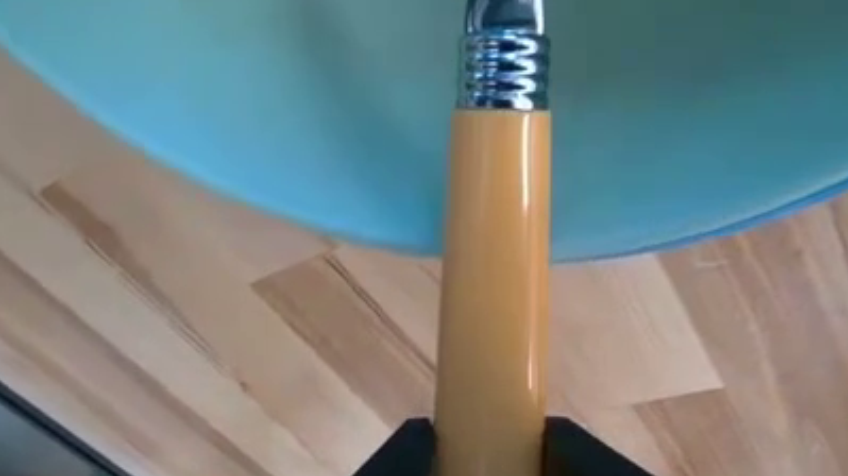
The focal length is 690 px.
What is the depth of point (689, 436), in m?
0.251
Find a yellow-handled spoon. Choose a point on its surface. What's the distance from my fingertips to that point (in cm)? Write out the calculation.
Where the fingertips would meet: at (494, 448), depth ≈ 10.9 cm
Yellow-handled spoon: at (494, 277), depth ≈ 9.6 cm
Forward = object depth - fingertip depth = 9.6 - 10.9 = -1.3 cm
Right of the fingertips ≈ -0.1 cm
Down from the fingertips ≈ -2.6 cm
Total distance = sqrt(forward^2 + right^2 + down^2) = sqrt((-1.3)^2 + (-0.1)^2 + (-2.6)^2) = 2.9 cm
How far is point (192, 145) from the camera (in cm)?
9.4
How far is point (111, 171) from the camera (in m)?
0.216
